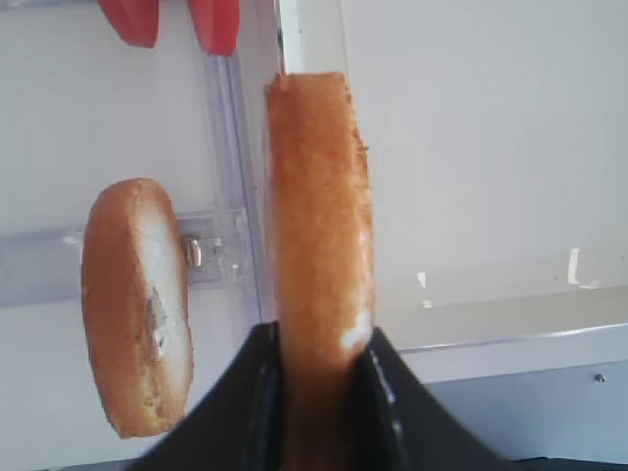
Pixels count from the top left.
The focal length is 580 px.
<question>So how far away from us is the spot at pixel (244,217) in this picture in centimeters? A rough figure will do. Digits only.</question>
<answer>27</answer>
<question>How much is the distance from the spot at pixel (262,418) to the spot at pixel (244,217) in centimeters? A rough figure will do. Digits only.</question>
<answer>19</answer>
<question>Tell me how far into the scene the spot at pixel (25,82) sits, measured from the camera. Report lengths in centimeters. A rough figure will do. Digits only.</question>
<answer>24</answer>
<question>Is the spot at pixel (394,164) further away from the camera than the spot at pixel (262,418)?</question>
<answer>Yes.</answer>
